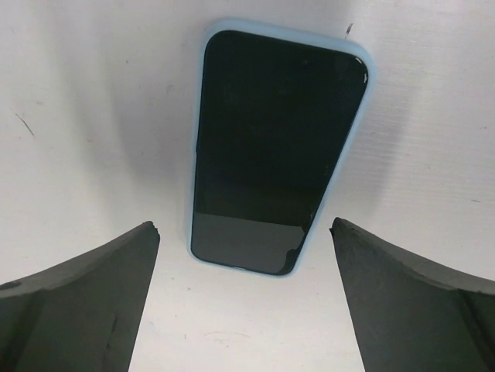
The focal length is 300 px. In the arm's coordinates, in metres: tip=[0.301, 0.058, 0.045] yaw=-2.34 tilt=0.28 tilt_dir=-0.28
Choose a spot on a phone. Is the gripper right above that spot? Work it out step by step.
Phone: pixel (284, 93)
Where the gripper would land: (251, 198)
Gap right in the image ≈ 0.014 m
Gap up in the image ≈ 0.058 m
Image right, in the arm's axes = (cos(yaw), sin(yaw)) = (cos(-2.34), sin(-2.34)) = (-0.696, -0.718)
Image up, in the arm's axes = (-sin(yaw), cos(yaw)) = (0.718, -0.696)
Move = gap right × image right + gap up × image up = 0.014 × (-0.696, -0.718) + 0.058 × (0.718, -0.696) = (0.032, -0.050) m
New position = tip + move = (0.301, 0.058) + (0.032, -0.050) = (0.333, 0.008) m
Distance to move = √(0.032² + (-0.050)²) = 0.059 m
Lined up (within 0.02 m)? 0.059 ≥ 0.02, so no
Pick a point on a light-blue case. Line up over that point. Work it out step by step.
Light-blue case: pixel (230, 23)
Where the gripper would land: (251, 198)
Gap right in the image ≈ -0.009 m
Gap up in the image ≈ 0.084 m
Image right, in the arm's axes = (cos(yaw), sin(yaw)) = (cos(-2.34), sin(-2.34)) = (-0.696, -0.718)
Image up, in the arm's axes = (-sin(yaw), cos(yaw)) = (0.718, -0.696)
Move = gap right × image right + gap up × image up = -0.009 × (-0.696, -0.718) + 0.084 × (0.718, -0.696) = (0.067, -0.052) m
New position = tip + move = (0.301, 0.058) + (0.067, -0.052) = (0.368, 0.006) m
Distance to move = √(0.067² + (-0.052)²) = 0.085 m
Lined up to begin with (within 0.02 m)? 0.085 ≥ 0.02, so no
